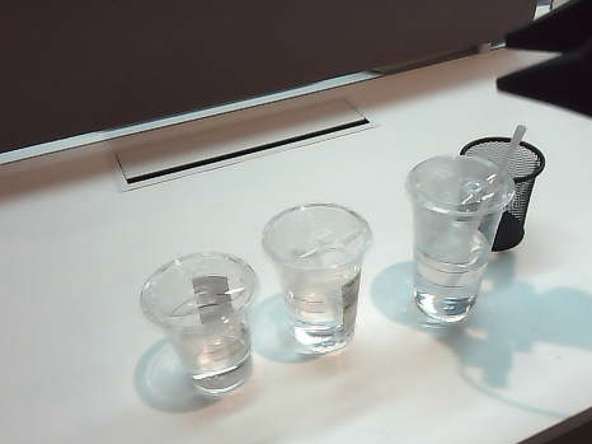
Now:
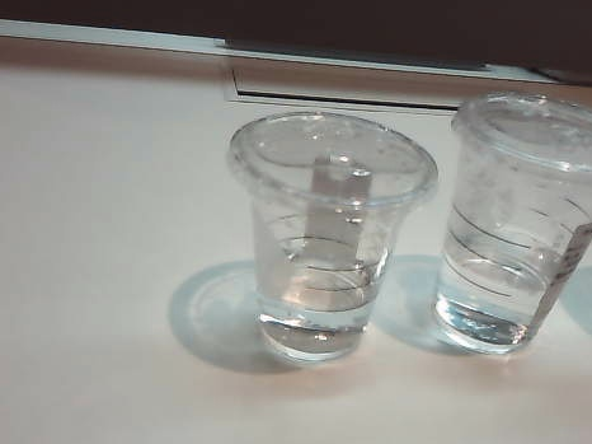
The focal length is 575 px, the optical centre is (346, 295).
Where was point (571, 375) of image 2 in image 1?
[376, 351]
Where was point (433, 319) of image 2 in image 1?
[294, 340]
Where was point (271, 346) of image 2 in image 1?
[201, 391]
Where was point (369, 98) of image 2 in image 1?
[228, 150]
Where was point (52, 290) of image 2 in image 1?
[62, 395]
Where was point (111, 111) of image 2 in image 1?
[41, 234]
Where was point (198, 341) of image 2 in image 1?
[158, 400]
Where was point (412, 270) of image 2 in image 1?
[278, 306]
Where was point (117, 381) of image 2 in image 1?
[121, 439]
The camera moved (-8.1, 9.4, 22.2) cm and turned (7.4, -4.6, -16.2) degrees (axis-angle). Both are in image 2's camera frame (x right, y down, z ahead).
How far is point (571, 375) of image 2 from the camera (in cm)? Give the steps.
Same point in image 1: (376, 351)
Lens distortion: small
With the camera's turn undone = (376, 351) rotated by (-7.4, 4.6, 16.2) degrees = (395, 440)
Parallax in x = 395 - 571 = -176 px
Pixels from centre = 395 - 346 = 49 px
Depth = (focal length × move right - pixels from centre × move ahead) / parallax = (575 × (-8.1) - 49 × 22.2) / (-176) = (-4657.5 - 1087.8) / (-176) = -5745.3 / (-176) = 32.6 cm
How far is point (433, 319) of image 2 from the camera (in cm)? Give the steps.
Same point in image 1: (294, 340)
Lens distortion: small
With the camera's turn undone = (294, 340) rotated by (-7.4, 4.6, 16.2) degrees = (318, 404)
Parallax in x = 318 - 433 = -115 px
Pixels from centre = 318 - 346 = -28 px
Depth = (focal length × move right - pixels from centre × move ahead) / parallax = (575 × (-8.1) - (-28) × 22.2) / (-115) = (-4657.5 - (-621.6)) / (-115) = -4035.9 / (-115) = 35.1 cm
